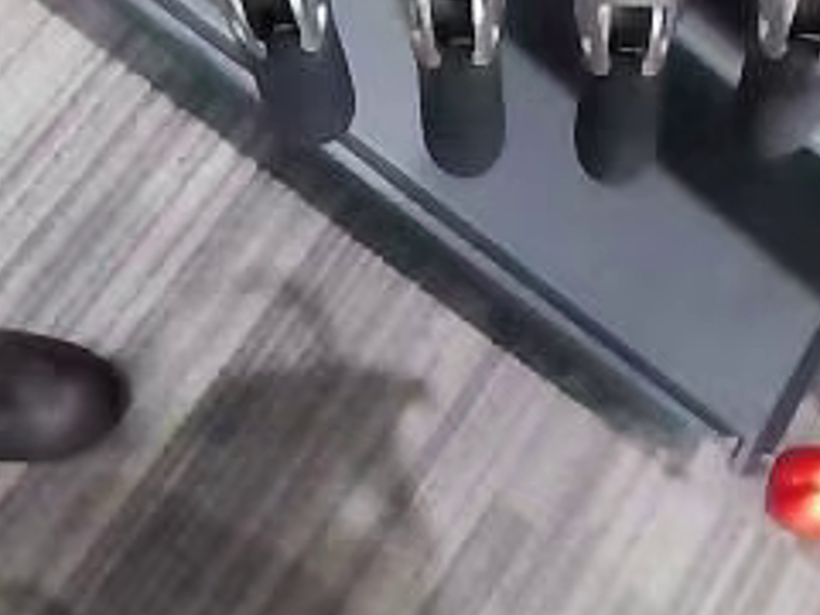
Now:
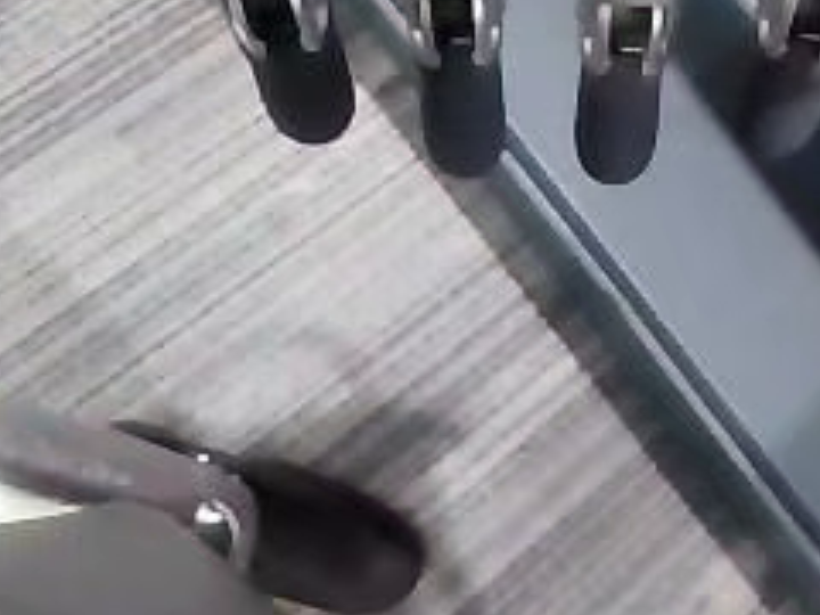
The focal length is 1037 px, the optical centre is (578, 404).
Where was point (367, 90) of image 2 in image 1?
out of view
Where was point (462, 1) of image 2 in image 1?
on the gripper
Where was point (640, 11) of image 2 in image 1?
on the gripper
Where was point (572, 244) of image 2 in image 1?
out of view
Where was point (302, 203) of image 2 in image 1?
out of view
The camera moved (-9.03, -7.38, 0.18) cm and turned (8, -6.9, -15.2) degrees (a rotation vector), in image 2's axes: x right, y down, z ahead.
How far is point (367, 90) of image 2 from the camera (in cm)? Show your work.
Same point in image 1: out of view, so can't triangulate
Depth: about 61.3 cm
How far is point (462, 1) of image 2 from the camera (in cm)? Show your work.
Same point in image 1: it moves with the camera, so can't triangulate
Depth: about 14.6 cm
